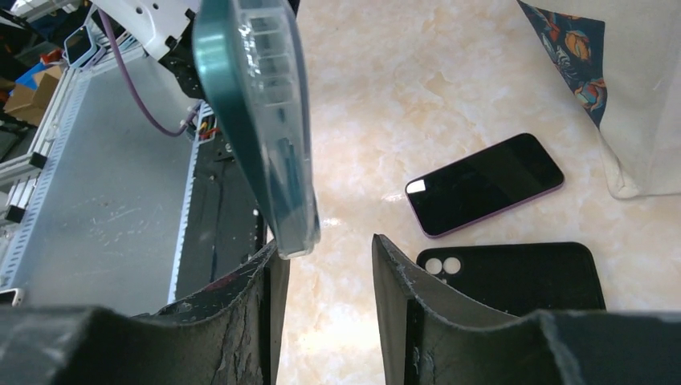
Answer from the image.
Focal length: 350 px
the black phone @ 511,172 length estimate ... 14.6 cm
